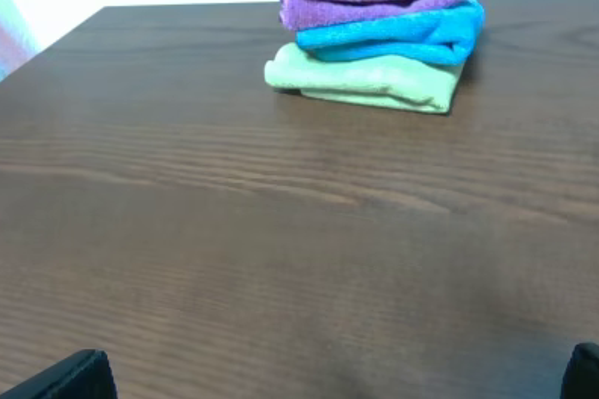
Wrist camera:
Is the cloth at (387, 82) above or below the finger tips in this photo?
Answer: Above
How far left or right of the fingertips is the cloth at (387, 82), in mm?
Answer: 46 millimeters to the right
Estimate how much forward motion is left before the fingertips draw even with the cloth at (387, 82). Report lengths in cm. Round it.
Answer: Approx. 31 centimeters
